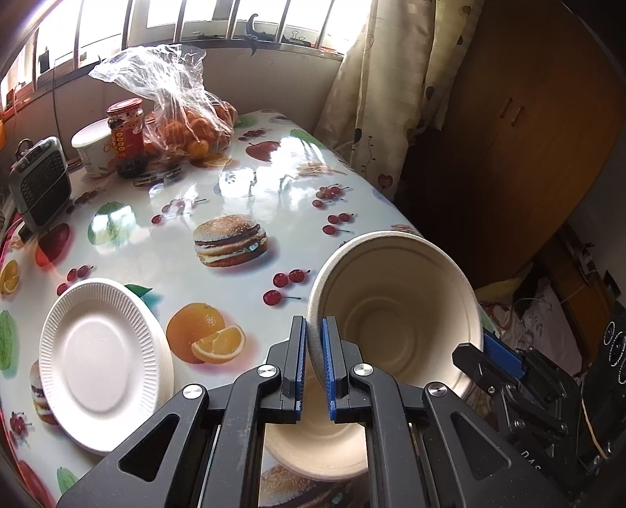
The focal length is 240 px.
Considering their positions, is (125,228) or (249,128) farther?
(249,128)

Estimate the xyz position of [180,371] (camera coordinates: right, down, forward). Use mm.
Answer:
(-125, 104, 187)

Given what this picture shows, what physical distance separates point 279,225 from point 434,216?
867mm

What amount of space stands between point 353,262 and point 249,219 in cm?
21.3

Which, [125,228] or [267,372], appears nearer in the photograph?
[267,372]

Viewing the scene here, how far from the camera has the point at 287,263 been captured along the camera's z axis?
0.295m

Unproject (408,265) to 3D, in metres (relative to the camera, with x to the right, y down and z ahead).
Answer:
(0.072, 0.002, 0.169)

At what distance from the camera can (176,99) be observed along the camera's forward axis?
12.42 inches

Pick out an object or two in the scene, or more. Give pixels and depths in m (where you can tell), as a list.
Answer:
- white tub (92,149)
- curtain (375,97): 0.479 m
- beige paper bowl (395,312): 0.181 m
- red-lidded jar (127,132): 0.258 m
- small grey heater (39,183)

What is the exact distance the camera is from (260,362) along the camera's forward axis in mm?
216

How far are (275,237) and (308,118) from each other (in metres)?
0.611

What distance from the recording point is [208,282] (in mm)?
252

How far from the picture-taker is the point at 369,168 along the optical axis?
0.601m

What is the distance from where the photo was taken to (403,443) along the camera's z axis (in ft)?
0.150

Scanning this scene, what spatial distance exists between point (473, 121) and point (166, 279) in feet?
3.552

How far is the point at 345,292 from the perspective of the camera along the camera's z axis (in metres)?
0.160

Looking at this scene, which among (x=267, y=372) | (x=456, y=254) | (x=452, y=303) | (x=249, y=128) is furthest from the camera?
(x=456, y=254)

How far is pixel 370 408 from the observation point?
0.218 ft
